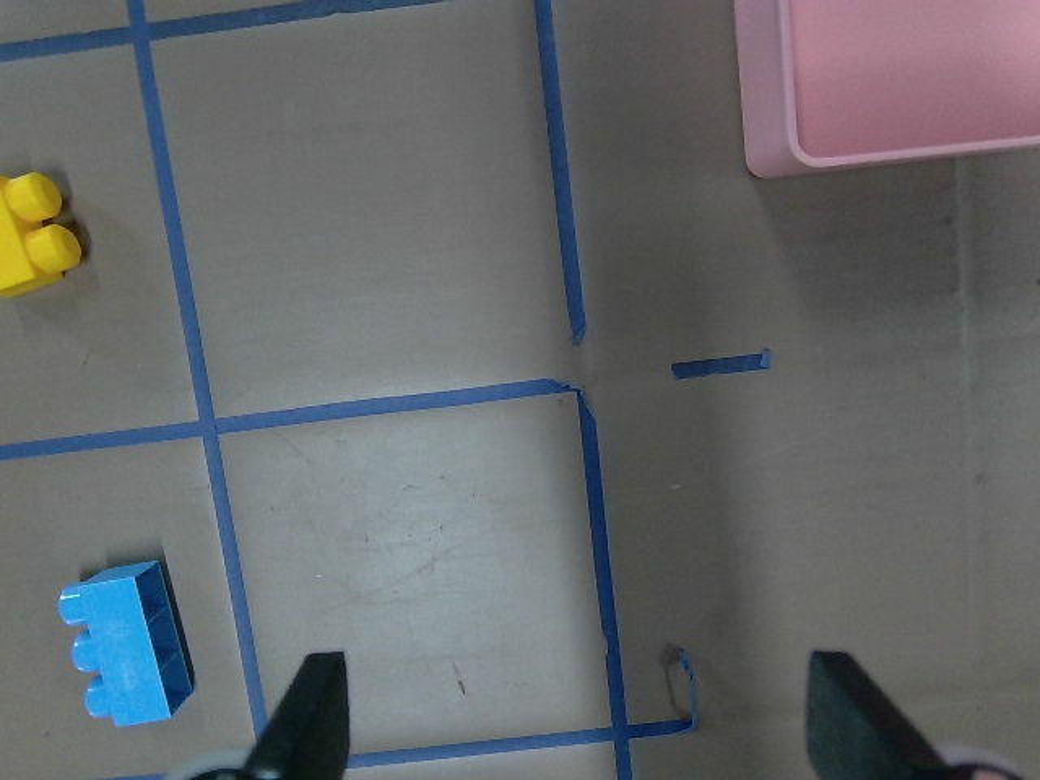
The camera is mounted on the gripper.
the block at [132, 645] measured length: 98mm
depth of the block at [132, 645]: 466mm
